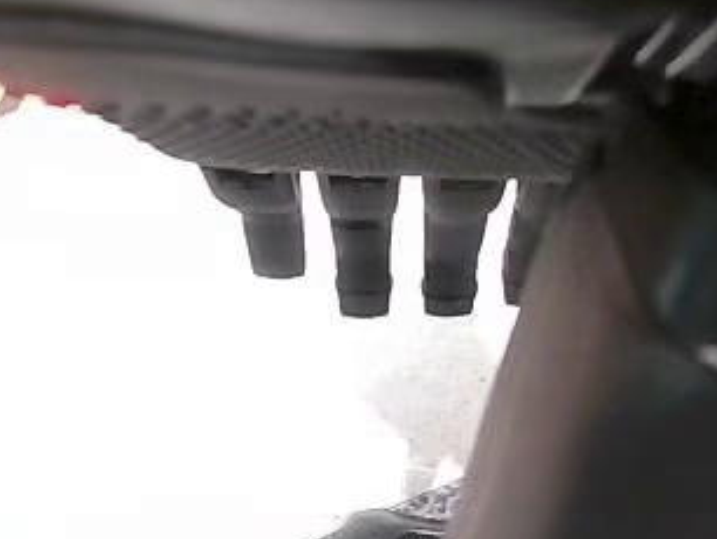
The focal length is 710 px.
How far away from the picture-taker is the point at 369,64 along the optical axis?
0.057 m

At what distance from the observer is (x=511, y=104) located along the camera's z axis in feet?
0.187

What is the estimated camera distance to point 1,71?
6.3 cm

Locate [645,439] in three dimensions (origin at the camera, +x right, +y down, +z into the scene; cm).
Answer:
(2.3, 1.4, 5.5)

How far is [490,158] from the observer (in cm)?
6.5

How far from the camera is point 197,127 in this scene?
65 millimetres

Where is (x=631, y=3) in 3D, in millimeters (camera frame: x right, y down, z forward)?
(20, -20, 54)

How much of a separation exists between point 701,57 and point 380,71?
2.4cm

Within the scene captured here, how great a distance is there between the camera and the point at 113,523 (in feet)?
1.715

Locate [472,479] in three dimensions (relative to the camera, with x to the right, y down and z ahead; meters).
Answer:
(0.012, 0.022, 0.073)

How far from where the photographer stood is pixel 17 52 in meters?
0.061

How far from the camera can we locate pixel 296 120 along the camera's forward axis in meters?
0.063

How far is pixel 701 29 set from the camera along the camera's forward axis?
54mm
